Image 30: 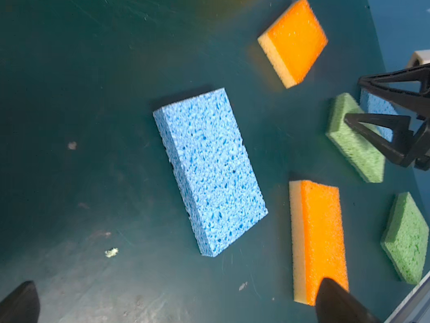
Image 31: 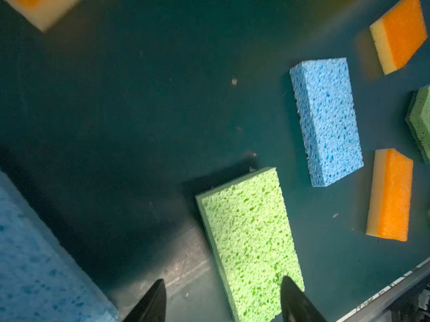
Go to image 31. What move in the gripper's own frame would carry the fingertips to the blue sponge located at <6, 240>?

Looks like 10.6 cm to the left, 2.2 cm up and 0.8 cm forward.

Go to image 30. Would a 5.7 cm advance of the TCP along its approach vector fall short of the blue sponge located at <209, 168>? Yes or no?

Yes.

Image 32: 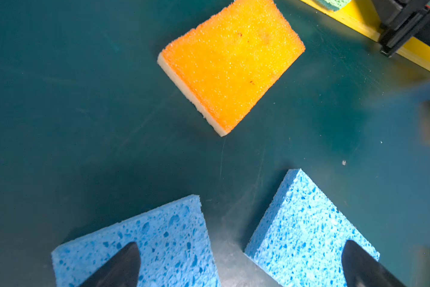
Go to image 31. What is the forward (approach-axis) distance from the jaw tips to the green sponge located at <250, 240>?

About 4.8 cm along the axis.

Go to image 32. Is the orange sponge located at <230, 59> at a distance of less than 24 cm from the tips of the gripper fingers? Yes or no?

Yes.

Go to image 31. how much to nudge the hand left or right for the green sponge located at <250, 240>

2.3 cm to the right, more or less.

